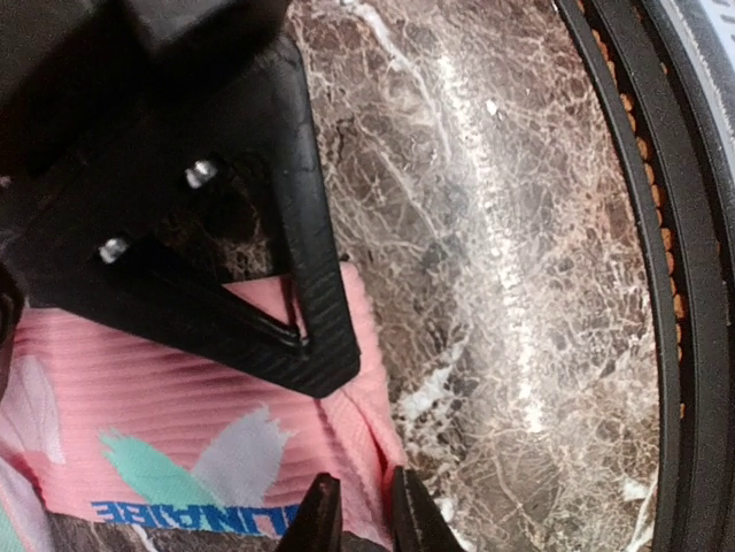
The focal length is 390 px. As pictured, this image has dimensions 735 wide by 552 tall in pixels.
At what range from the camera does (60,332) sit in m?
0.112

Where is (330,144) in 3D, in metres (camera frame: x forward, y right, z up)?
(0.114, -0.008, 0.040)

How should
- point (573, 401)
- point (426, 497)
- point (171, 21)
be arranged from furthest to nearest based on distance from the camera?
point (573, 401), point (426, 497), point (171, 21)

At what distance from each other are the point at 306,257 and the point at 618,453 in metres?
0.123

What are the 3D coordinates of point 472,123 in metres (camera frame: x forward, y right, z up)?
(0.112, 0.035, 0.047)

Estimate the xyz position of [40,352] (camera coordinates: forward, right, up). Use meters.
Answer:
(0.112, -0.118, -0.028)

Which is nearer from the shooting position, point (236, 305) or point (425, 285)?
point (236, 305)

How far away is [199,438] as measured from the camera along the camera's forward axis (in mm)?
110

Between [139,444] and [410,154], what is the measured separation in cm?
12.8

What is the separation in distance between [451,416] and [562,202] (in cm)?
7.4

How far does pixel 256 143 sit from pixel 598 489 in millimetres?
147

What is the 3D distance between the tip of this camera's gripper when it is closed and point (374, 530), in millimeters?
27

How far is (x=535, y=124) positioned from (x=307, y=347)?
0.096m

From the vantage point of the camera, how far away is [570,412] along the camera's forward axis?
108mm

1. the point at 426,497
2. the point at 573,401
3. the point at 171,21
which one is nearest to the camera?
the point at 171,21

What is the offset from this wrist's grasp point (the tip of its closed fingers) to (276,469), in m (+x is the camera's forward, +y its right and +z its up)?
(0.016, -0.027, -0.004)

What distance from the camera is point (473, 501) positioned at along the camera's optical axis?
11.0cm

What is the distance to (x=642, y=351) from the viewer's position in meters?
0.107

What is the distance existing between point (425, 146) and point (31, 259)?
104 mm

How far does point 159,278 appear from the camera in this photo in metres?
0.074

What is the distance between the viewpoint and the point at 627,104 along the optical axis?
113mm

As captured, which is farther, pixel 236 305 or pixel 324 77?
pixel 324 77

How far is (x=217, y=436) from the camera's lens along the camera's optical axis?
4.31 inches

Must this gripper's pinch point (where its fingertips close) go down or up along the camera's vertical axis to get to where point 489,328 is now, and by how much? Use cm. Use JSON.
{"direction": "up", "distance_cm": 3.9}

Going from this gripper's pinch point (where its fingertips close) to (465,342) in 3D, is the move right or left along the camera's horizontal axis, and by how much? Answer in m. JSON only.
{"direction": "right", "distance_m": 0.029}

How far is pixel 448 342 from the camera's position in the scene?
111 millimetres
